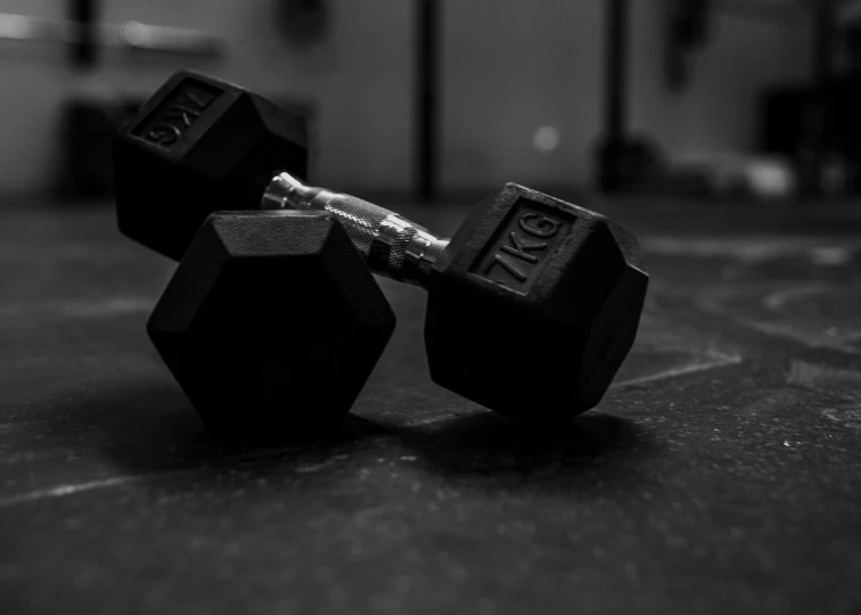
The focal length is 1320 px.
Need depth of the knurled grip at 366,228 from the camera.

It's about 0.644 metres away.

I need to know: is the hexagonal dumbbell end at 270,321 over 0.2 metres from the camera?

yep

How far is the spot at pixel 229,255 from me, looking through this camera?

Depth: 0.560 metres.

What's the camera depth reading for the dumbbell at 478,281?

Close to 0.560 metres.

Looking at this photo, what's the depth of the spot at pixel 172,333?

The spot at pixel 172,333 sits about 0.569 metres away.

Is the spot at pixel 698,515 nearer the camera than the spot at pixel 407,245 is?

yep

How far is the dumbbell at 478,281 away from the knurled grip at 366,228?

About 0.103 metres.

